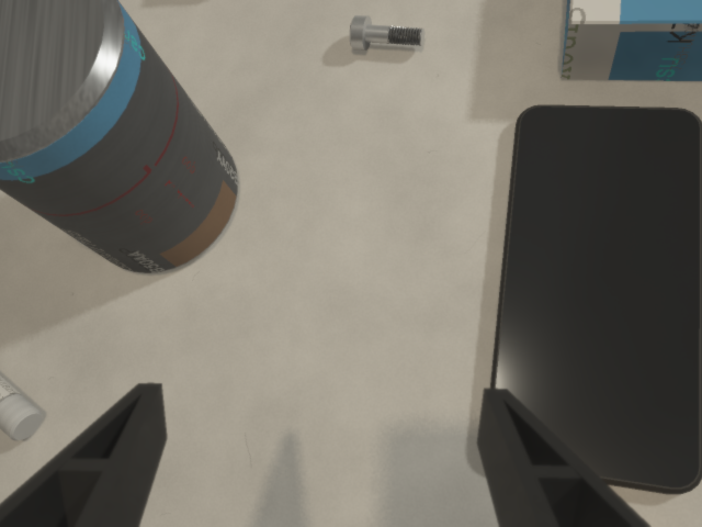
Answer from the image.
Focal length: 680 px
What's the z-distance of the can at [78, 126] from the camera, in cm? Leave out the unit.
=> 20.1
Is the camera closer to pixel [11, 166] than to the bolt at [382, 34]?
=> Yes.
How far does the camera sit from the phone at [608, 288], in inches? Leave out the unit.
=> 9.8
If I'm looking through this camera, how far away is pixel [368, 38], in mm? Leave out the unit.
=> 308
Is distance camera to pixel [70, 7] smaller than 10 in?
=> Yes.
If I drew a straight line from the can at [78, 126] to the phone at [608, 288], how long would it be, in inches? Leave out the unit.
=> 7.4
